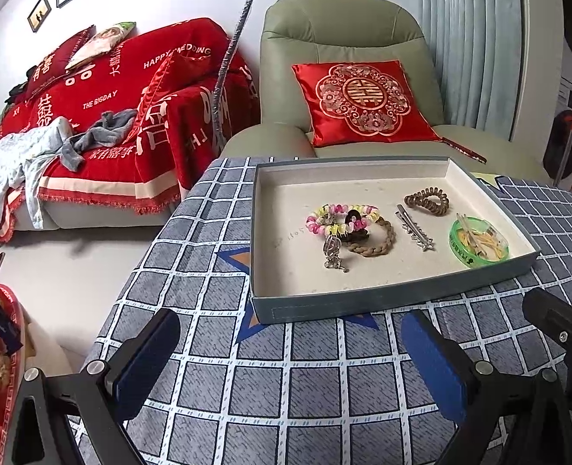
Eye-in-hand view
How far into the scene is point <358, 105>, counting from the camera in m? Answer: Approximately 0.73 metres.
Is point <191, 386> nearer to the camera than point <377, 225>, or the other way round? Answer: Point <191, 386>.
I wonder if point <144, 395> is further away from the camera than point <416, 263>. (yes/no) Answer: No.
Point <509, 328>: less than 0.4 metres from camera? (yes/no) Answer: Yes.
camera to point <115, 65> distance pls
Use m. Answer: Approximately 1.08 metres.
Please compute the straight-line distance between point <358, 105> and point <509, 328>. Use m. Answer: Approximately 0.74 metres.
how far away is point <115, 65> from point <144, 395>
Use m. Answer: Approximately 1.72 metres.
